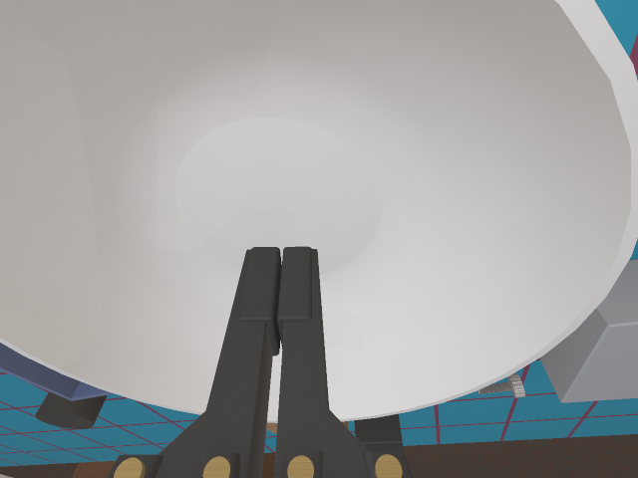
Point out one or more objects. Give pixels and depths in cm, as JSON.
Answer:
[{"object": "cube", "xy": [380, 433], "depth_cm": 23.8}, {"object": "bolt", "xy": [504, 386], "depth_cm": 22.3}, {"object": "cap", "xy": [70, 411], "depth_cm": 23.4}, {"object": "bowl", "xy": [328, 147], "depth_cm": 10.9}, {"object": "block", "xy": [600, 349], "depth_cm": 14.2}]

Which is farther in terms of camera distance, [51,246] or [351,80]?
[51,246]

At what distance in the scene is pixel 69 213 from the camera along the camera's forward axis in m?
0.110

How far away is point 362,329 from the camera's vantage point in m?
0.157

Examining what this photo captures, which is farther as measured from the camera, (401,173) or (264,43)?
(401,173)

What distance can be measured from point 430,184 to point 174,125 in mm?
84

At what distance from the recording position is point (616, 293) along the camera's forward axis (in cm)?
13.8

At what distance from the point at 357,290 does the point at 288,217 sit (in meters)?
0.050

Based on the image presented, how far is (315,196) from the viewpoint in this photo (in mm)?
122

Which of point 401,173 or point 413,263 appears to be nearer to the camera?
point 401,173

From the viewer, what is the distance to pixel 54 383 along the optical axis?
0.744ft

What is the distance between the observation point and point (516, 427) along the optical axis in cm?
30.1

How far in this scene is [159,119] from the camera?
101 millimetres

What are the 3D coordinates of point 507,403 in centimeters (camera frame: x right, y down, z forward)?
(14.9, 13.0, 26.4)

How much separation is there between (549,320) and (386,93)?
0.083m

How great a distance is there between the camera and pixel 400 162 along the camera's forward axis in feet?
0.362

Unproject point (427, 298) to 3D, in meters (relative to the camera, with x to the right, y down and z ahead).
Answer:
(0.045, 0.025, 0.139)

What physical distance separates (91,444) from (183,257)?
1.209 feet
